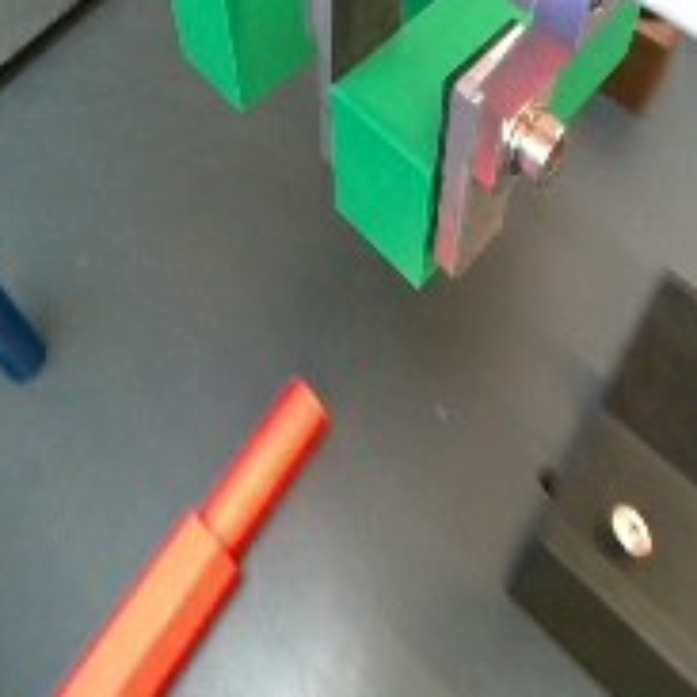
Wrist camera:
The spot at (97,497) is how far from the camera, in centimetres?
Around 20.5 cm.
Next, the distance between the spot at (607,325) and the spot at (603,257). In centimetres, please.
Around 2.3 cm.
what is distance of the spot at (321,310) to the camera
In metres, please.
Around 0.227 m.
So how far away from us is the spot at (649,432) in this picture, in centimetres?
Around 19.5 cm.
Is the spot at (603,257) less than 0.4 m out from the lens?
Yes.
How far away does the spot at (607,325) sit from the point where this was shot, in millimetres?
Around 219 mm.
